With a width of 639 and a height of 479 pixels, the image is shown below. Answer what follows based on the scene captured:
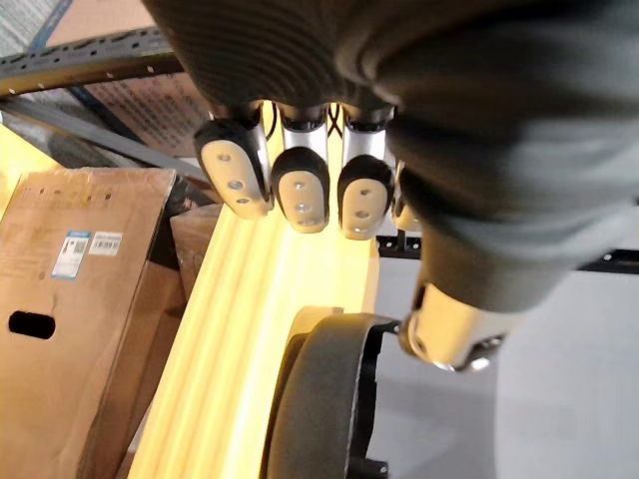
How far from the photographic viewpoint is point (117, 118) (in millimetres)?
640

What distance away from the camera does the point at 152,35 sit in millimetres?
292

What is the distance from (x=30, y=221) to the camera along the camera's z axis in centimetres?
38.1

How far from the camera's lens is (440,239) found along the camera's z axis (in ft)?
0.217

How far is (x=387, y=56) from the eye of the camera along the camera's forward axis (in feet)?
0.170

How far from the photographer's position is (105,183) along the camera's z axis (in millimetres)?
379

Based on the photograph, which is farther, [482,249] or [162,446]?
[162,446]

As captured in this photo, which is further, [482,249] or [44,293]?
[44,293]

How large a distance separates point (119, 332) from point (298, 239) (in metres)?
0.249

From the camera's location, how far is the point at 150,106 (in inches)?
23.84

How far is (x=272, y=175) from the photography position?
0.349 feet

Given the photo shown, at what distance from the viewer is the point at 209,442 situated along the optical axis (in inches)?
5.69

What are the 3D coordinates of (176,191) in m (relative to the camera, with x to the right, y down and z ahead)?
(-0.186, -0.072, 0.358)

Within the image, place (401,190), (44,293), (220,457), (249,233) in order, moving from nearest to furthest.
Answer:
(401,190) < (220,457) < (249,233) < (44,293)

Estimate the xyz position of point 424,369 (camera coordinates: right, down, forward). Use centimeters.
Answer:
(25.9, 32.6, 82.5)

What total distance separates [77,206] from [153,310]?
0.174 meters

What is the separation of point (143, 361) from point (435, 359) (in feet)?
1.165

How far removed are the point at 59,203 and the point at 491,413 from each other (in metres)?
0.973

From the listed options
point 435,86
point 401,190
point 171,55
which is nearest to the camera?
point 435,86

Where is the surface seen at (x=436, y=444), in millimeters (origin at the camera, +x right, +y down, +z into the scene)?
(268, 490, 761)

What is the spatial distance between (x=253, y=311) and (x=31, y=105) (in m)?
0.494

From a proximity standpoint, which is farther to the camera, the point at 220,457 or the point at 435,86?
the point at 220,457

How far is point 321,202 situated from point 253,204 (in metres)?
0.027
